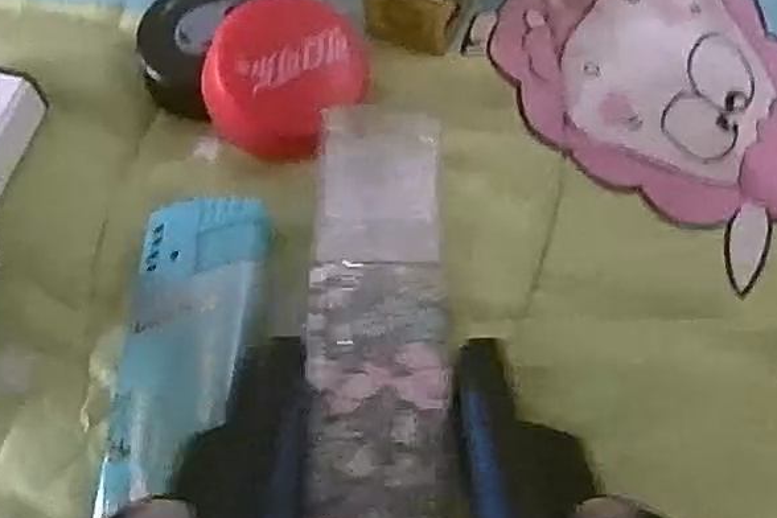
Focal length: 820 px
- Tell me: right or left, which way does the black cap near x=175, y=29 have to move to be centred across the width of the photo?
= right
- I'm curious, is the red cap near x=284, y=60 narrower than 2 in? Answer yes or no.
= Yes
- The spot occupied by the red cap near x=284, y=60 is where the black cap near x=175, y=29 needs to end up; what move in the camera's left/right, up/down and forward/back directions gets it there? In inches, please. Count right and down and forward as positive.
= 0.9, 0.3, -0.6
